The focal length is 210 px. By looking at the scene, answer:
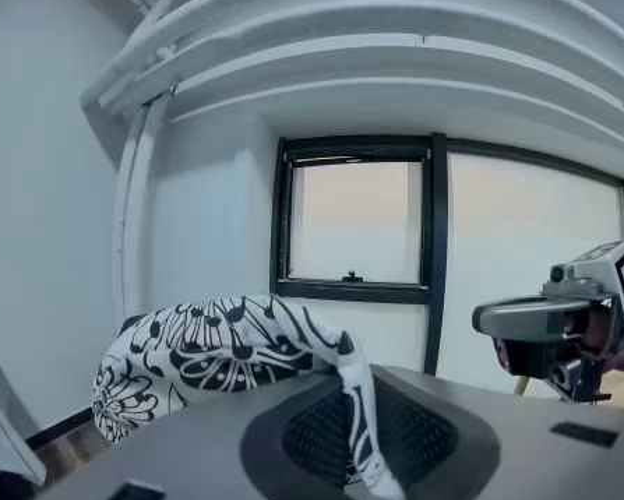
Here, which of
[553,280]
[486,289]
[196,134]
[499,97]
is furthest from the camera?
[196,134]

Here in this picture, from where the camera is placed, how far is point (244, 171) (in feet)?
3.265

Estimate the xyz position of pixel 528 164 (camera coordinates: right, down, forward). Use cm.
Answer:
(124.4, -54.7, 79.9)

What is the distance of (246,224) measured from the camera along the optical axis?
999mm

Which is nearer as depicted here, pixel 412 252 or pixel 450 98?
pixel 450 98

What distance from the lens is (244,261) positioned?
0.994m

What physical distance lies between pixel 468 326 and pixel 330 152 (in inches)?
49.03

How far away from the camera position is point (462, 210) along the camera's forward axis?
3.070ft

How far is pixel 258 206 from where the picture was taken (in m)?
1.092

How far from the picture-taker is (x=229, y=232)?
1.018 m

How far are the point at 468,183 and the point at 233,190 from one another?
1224mm

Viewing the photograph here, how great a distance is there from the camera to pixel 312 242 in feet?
4.136

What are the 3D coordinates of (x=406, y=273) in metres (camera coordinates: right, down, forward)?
(0.524, 0.128, 1.085)

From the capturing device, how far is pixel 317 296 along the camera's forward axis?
1.164 m

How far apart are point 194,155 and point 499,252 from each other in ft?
5.882

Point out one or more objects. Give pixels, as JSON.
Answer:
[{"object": "printed fabric", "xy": [365, 426]}, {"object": "cushion", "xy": [197, 351]}]

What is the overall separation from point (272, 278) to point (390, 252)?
2.241ft

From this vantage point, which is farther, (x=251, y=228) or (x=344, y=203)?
(x=344, y=203)
